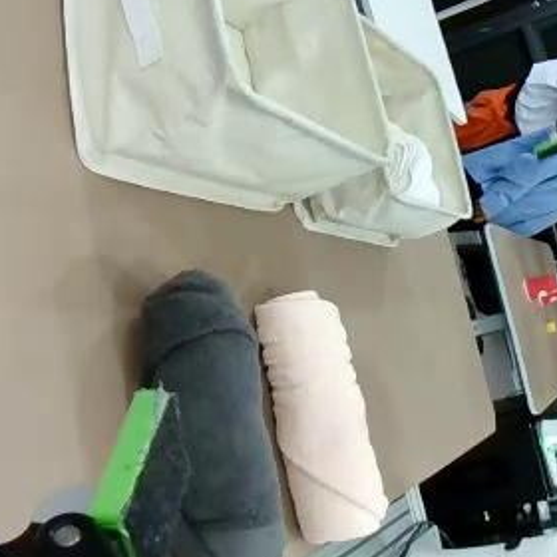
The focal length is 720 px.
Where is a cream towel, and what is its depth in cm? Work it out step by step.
Pixel: (321, 414)
Edges: (293, 293), (347, 540)
Size in the image = sqrt((347 - 293)**2 + (540 - 293)**2) = 253 px
True size ~ 21.2 cm
Depth = focal length * true size / size in the image = 720 * 21.2 / 253 = 60.3 cm
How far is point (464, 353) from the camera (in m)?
1.14
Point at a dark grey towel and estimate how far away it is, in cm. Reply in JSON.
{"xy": [207, 430], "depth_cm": 42.7}
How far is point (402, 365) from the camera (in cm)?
89.6
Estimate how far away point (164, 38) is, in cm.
46.2
